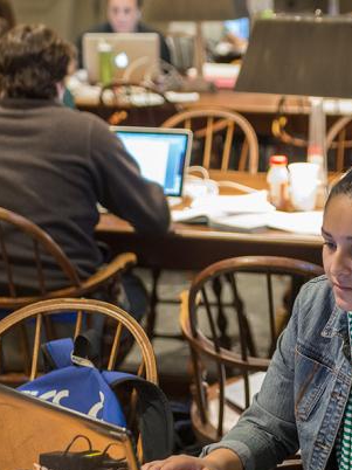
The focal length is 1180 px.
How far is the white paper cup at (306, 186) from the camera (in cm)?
352.7
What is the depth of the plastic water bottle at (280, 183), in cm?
355.9
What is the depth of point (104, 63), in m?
6.105
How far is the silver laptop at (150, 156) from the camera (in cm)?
368.2
